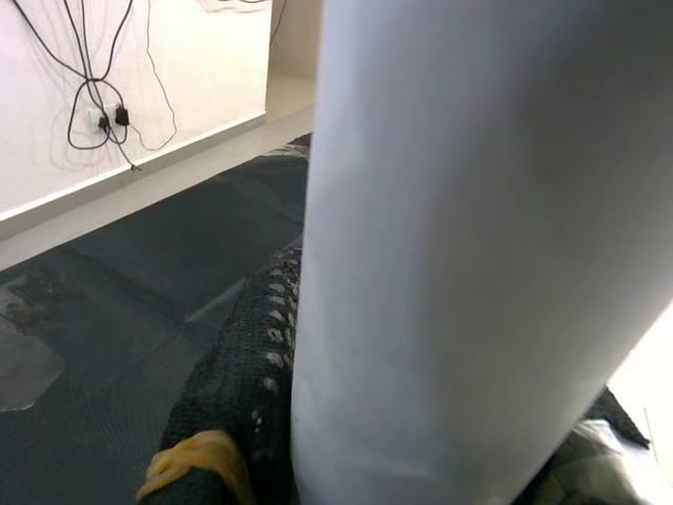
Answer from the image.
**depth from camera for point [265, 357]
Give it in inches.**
2.4 in

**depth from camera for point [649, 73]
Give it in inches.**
1.6 in

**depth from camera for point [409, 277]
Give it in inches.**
2.0 in

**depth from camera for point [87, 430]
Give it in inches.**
9.6 in

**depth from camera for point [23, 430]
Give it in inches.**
9.3 in

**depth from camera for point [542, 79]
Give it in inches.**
1.6 in

